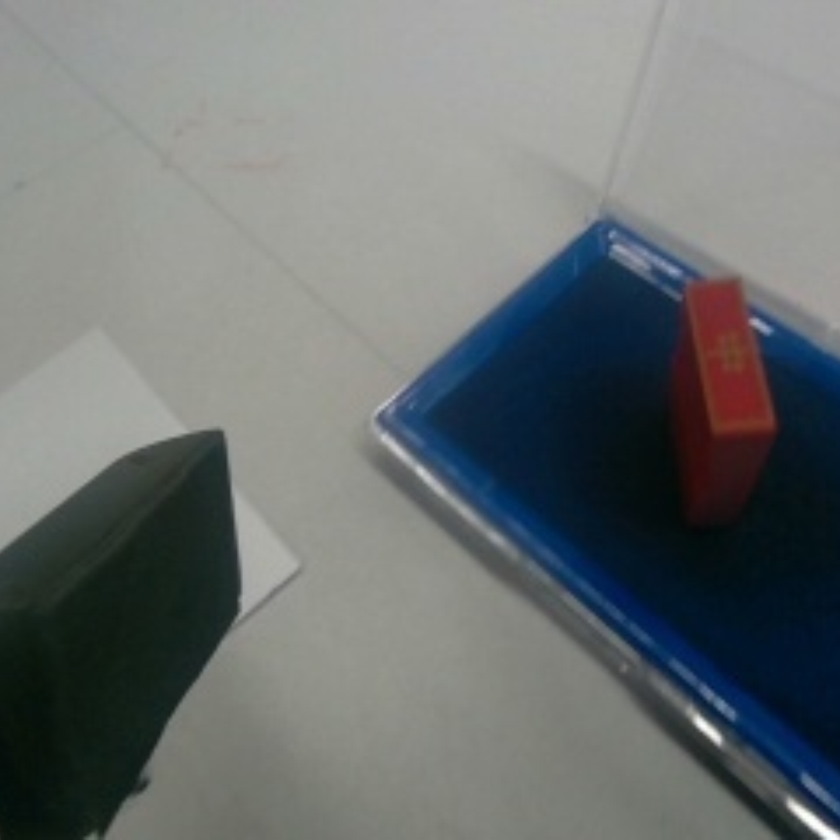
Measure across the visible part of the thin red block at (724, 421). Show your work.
Actual size ~ 4.8 cm
Opposite edges: (724, 281), (724, 523)
Size in pixels = 523 - 281 = 242 px
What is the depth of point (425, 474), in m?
0.17
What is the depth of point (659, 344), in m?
0.18
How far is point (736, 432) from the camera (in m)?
0.12
